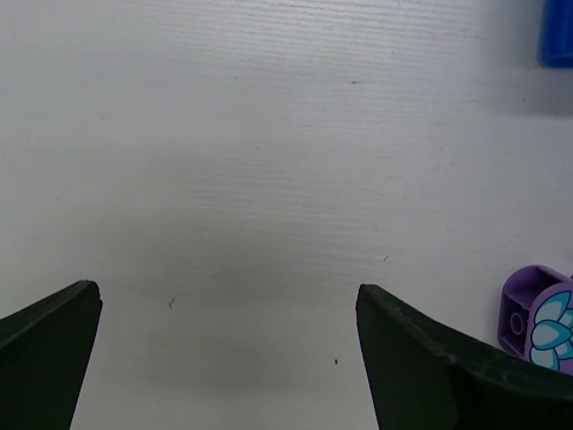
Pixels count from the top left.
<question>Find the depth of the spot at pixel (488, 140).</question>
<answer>0.283 m</answer>
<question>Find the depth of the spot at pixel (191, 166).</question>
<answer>0.276 m</answer>
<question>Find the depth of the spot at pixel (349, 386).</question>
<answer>0.312 m</answer>
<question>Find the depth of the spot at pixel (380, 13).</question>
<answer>0.266 m</answer>
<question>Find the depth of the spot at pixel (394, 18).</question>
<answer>0.266 m</answer>
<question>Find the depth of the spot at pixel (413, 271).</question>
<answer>0.297 m</answer>
